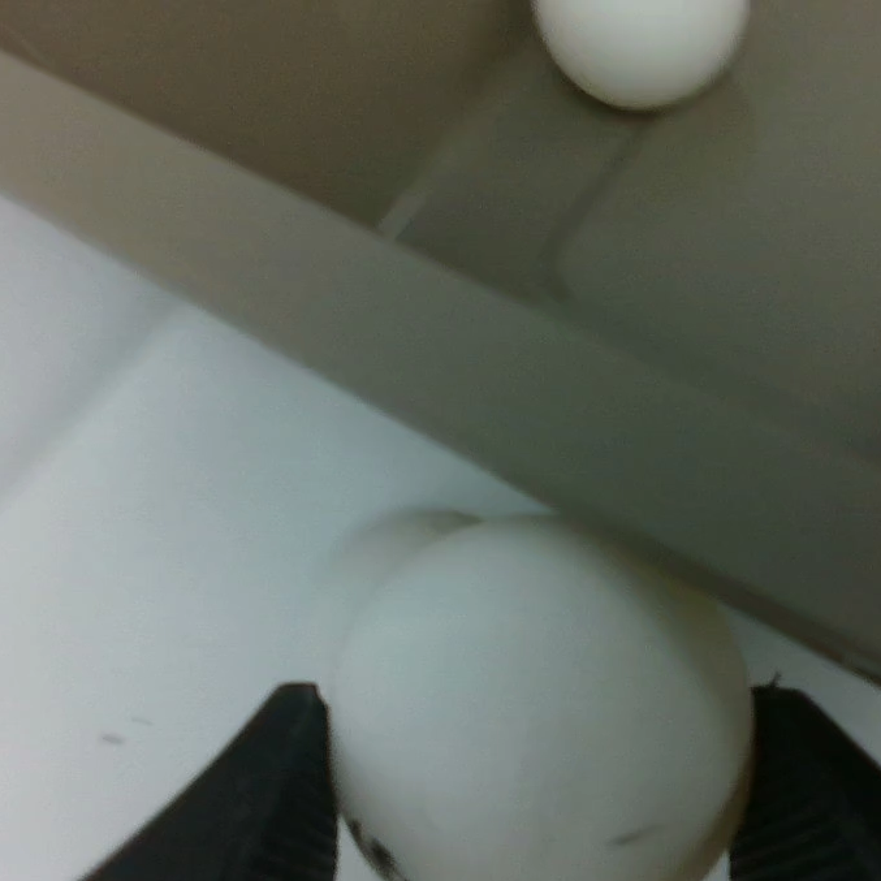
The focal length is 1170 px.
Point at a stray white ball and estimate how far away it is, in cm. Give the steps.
Position in the image: (639, 50)
Endpoints: (552, 55), (733, 55)
Span in pixels = 733 − 552 = 181 px
Physical span ≈ 3.4 cm
Distance from the camera = focal length × physical span ÷ span in pixels = 1170 × 3.4 ÷ 181 = 22.0 cm
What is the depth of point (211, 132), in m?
0.192
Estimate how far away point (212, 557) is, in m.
0.218
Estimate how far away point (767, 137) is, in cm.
22.9
